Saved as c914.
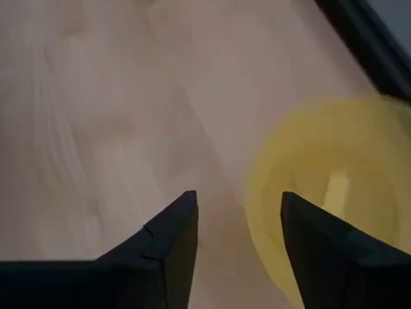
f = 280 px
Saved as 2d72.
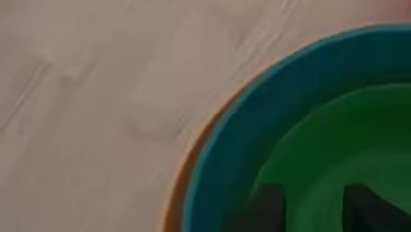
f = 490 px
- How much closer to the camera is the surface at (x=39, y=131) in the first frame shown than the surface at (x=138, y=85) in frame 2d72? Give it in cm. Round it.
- 13 cm
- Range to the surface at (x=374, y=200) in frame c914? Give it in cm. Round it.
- 17 cm
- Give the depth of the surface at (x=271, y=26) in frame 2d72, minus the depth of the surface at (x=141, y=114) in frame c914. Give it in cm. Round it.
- 11 cm
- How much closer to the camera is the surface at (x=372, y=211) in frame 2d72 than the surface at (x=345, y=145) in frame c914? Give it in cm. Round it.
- 10 cm
